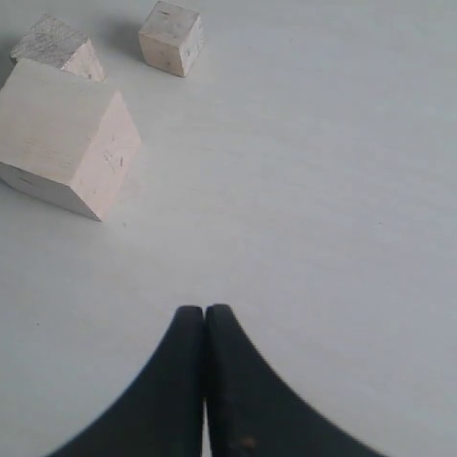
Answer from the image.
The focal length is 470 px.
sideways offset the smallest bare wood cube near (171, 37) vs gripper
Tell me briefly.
Just about 2 centimetres left.
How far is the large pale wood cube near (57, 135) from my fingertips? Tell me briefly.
24 centimetres, roughly.
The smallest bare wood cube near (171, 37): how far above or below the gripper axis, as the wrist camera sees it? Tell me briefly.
Around 7 centimetres up, I think.
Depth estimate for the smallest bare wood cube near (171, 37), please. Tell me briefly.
39 centimetres from the camera.
